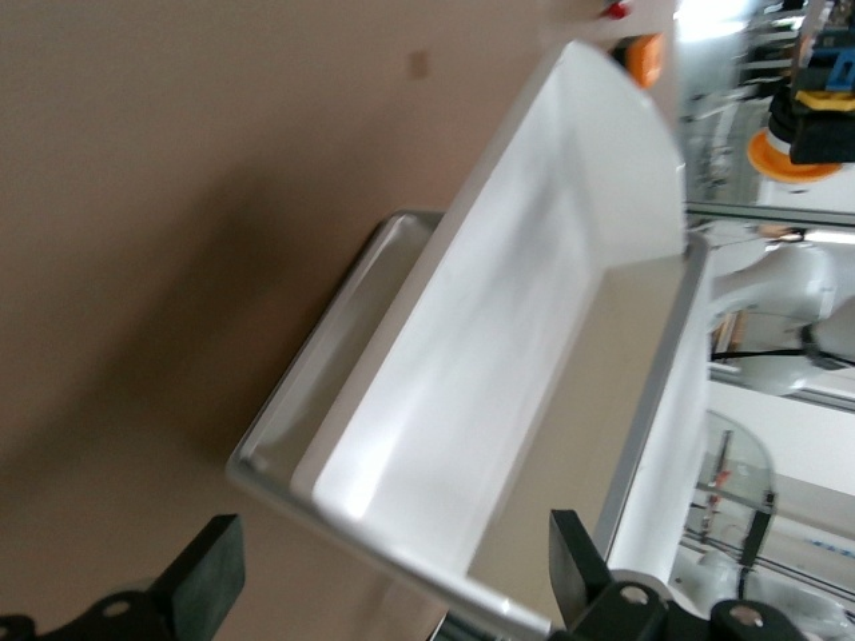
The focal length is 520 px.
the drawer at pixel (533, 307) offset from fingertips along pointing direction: 8.2 inches
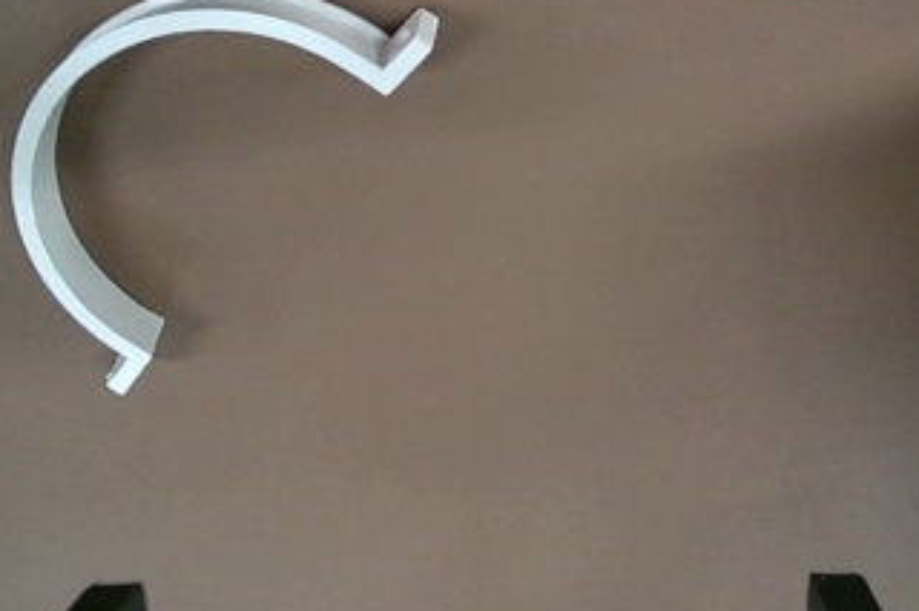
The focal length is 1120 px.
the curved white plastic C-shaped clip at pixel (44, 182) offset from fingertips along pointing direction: 9.5 inches
